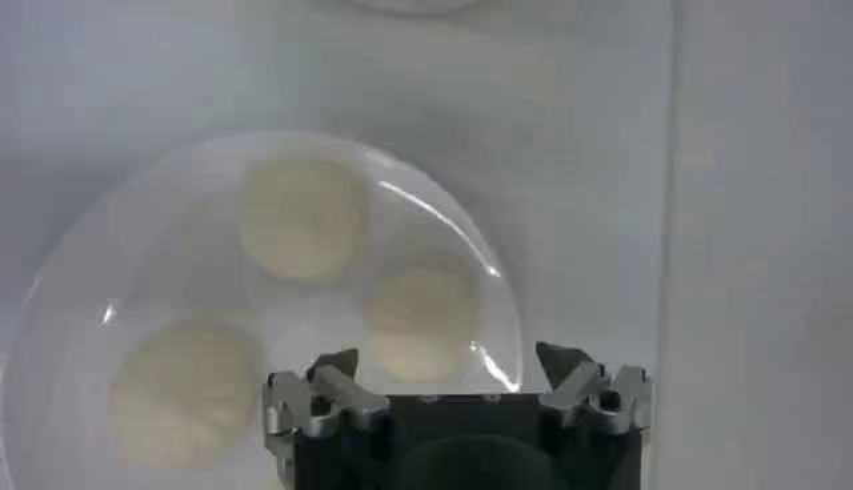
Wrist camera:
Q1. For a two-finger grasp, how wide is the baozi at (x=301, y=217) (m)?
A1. The width of the baozi at (x=301, y=217) is 0.084 metres.

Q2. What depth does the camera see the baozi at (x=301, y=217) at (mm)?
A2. In this image, the depth of the baozi at (x=301, y=217) is roughly 301 millimetres.

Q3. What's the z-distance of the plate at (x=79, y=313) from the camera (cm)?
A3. The distance from the camera to the plate at (x=79, y=313) is 25.9 centimetres.

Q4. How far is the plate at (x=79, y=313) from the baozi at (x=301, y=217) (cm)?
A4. The vector from the plate at (x=79, y=313) to the baozi at (x=301, y=217) has a length of 14.4 centimetres.

